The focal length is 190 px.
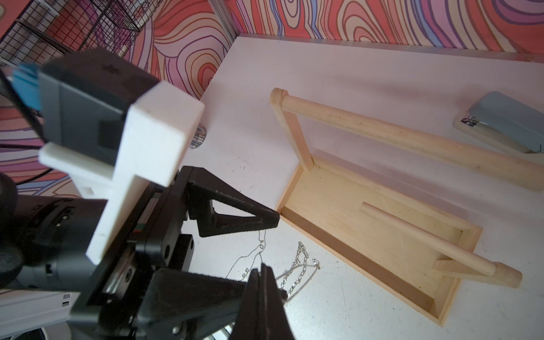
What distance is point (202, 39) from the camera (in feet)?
2.206

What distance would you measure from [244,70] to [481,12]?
561 millimetres

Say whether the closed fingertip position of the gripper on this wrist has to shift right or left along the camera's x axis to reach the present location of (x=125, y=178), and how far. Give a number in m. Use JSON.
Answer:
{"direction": "left", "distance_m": 0.055}

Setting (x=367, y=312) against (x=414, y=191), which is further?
(x=414, y=191)

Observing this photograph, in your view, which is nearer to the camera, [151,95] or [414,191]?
[151,95]

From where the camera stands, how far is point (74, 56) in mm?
64

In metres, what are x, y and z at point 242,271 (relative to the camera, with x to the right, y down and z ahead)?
(-0.047, 0.218, 0.435)

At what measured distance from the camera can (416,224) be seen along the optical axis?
343mm

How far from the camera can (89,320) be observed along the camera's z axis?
83 millimetres

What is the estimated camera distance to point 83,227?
116 millimetres

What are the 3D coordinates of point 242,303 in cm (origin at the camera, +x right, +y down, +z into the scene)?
(-0.8, 4.7, 7.1)

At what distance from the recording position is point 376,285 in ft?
1.112

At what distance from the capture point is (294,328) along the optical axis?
364 millimetres

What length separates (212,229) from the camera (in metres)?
0.176

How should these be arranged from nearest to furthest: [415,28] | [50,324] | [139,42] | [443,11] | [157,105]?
[157,105] < [50,324] < [443,11] < [415,28] < [139,42]

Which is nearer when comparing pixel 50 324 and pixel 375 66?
pixel 50 324

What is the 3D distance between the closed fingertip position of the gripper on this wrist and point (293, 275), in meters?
0.341

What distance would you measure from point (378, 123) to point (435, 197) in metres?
0.275

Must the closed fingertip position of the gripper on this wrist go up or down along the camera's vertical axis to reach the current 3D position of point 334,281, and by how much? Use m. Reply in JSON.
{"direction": "down", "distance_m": 0.149}

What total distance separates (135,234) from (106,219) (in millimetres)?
27

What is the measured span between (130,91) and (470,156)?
0.748ft

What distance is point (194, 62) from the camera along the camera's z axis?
0.681 m

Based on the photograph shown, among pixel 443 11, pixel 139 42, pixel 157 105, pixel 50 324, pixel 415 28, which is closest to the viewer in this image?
pixel 157 105

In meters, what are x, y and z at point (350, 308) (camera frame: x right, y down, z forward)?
(0.158, 0.233, 0.342)

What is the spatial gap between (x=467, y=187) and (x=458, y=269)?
0.161 meters

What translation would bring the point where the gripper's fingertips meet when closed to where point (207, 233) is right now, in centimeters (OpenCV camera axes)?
(-5.3, 0.6, 8.4)

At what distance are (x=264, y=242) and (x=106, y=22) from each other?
24.02 inches
